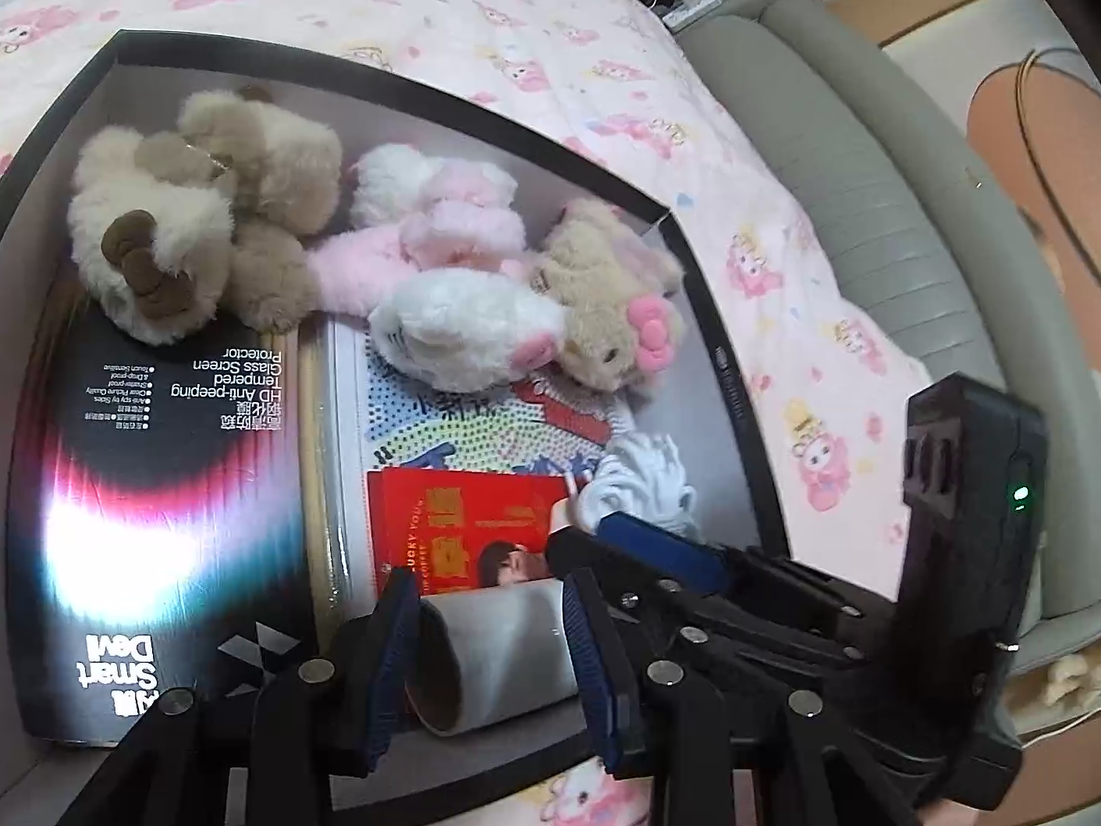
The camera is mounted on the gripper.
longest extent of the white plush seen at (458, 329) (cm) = 7
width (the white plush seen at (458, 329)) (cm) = 4
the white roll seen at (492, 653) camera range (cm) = 13
